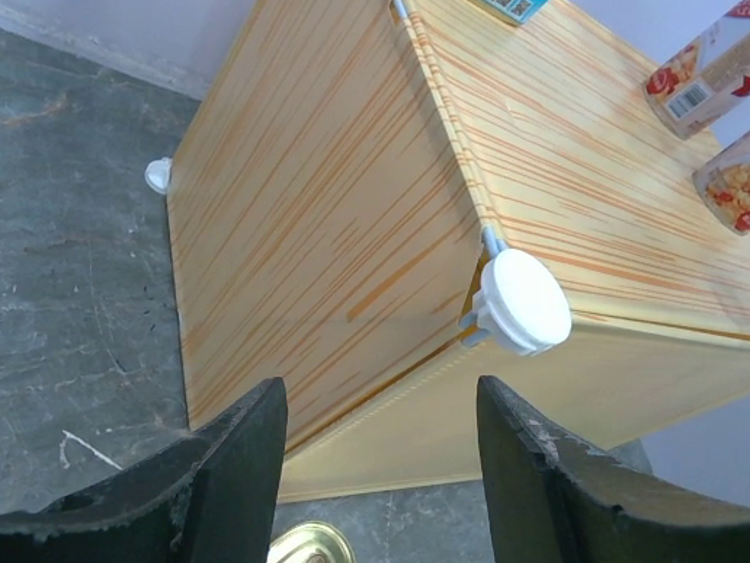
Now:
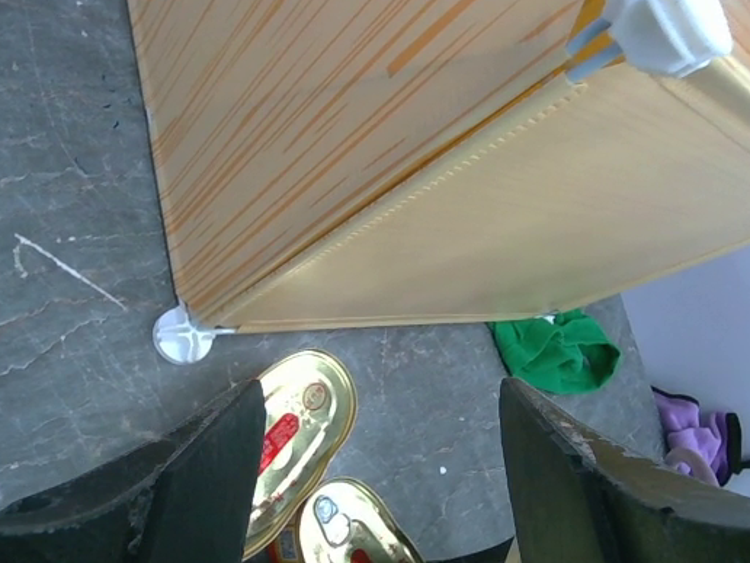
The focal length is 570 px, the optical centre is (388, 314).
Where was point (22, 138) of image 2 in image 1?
[76, 348]
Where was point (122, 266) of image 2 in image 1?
[150, 451]
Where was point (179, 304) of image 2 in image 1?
hidden
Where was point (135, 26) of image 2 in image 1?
[173, 245]
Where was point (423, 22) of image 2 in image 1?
[369, 285]
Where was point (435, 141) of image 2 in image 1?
[379, 378]
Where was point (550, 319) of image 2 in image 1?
hidden
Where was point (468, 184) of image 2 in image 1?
[415, 402]
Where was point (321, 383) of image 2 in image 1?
[322, 554]
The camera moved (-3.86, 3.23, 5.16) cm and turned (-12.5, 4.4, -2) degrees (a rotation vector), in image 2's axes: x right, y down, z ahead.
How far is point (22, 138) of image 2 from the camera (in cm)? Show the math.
Same point in image 1: (76, 348)
Lens distortion: small
With the camera's turn undone = (76, 348) rotated by (12.5, -4.4, 2) degrees = (13, 209)
Parallax in y = 209 - 138 = 71 px
Pixels from centre = 209 - 314 = -105 px
Depth = (focal length * move down - pixels from centre * move ahead) / parallax = (570 * 3.23 - (-105) * 5.16) / 71 = (1841.1 - (-541.8)) / 71 = 2382.9 / 71 = 33.6 cm
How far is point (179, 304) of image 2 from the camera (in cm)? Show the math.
Same point in image 1: hidden, so can't triangulate
Depth by eye ≈ 35.1 cm
